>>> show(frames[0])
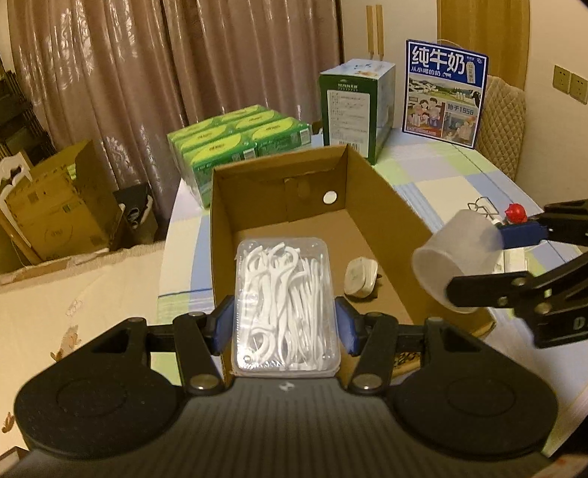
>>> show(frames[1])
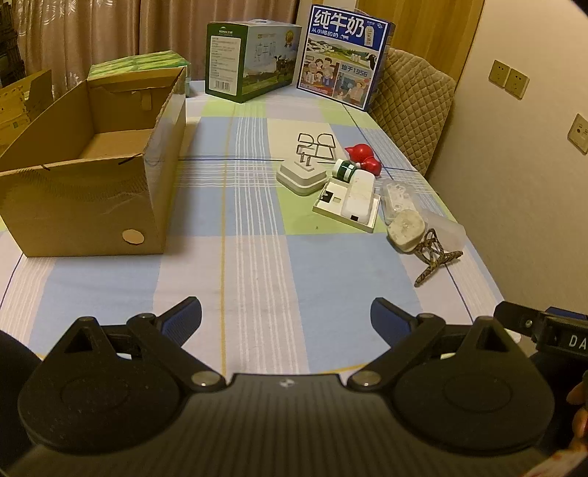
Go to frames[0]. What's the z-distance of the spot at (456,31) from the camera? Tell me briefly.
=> Roughly 55.8 cm from the viewpoint.
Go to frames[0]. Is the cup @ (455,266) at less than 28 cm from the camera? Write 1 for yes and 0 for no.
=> 1
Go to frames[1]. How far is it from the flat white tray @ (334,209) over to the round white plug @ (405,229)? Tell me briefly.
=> I'd say 10.6 cm.
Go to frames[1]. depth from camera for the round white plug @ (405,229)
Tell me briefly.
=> 34.1 cm.
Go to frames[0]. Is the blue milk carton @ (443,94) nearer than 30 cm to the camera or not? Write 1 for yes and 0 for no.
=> 0
